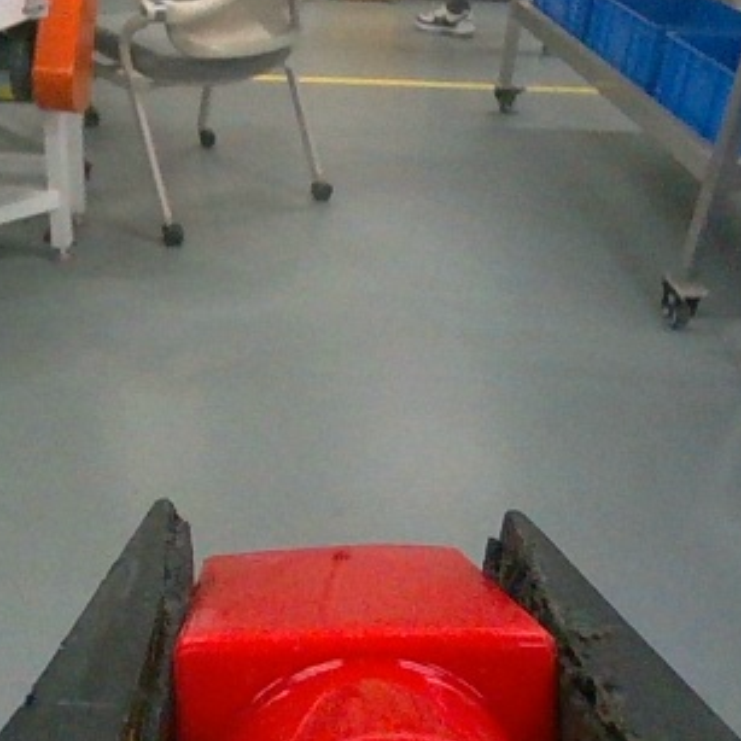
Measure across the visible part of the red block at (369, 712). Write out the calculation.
Physical size: about 2.9 cm
Edge pixels: (177, 712), (556, 712)
Apparent size = 556 - 177 = 379 px
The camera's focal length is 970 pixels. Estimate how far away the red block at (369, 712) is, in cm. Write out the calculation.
Distance from the camera = focal length * physical size / apparent size = 970 * 2.9 / 379 = 7.4 cm
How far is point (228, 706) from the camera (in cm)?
7.6
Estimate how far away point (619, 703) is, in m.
0.07
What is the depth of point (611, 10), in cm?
255.4
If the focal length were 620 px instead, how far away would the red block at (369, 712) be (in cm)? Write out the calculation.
Distance from the camera = focal length * physical size / apparent size = 620 * 2.9 / 379 = 4.7 cm
